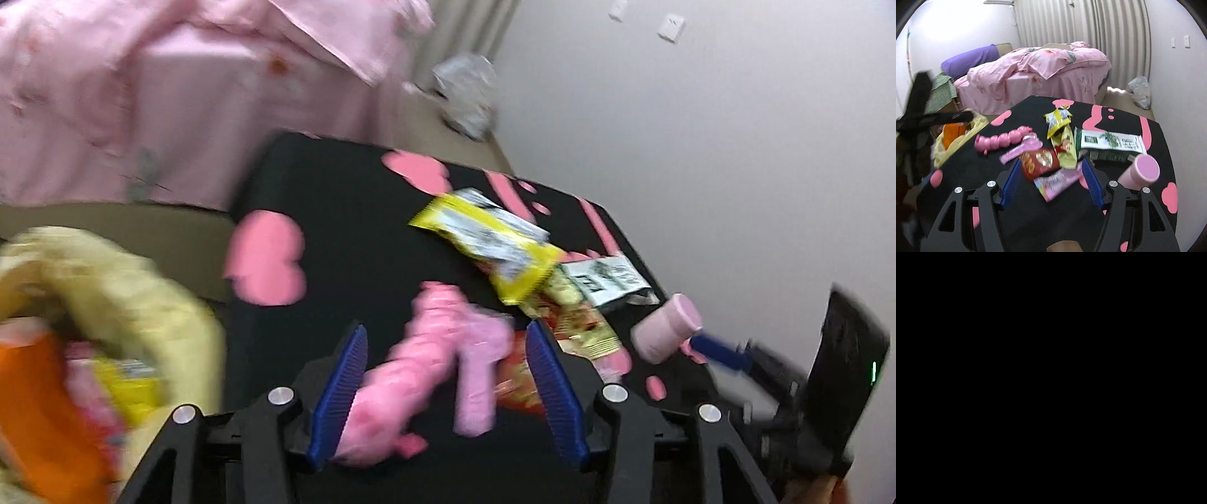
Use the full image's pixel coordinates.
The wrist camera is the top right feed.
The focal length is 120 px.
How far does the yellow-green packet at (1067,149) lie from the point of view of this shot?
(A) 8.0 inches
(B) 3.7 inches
A
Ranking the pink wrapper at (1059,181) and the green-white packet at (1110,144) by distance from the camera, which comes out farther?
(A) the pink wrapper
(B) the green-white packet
B
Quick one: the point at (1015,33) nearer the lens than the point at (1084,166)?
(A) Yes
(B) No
B
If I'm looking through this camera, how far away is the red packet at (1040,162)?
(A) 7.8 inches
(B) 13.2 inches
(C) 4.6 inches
A
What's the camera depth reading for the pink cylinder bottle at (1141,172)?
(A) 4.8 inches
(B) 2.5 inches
A
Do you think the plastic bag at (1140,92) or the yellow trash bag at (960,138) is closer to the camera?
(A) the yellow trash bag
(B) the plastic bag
A
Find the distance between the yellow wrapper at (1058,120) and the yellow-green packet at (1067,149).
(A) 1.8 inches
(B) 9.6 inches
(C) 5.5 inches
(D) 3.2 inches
D
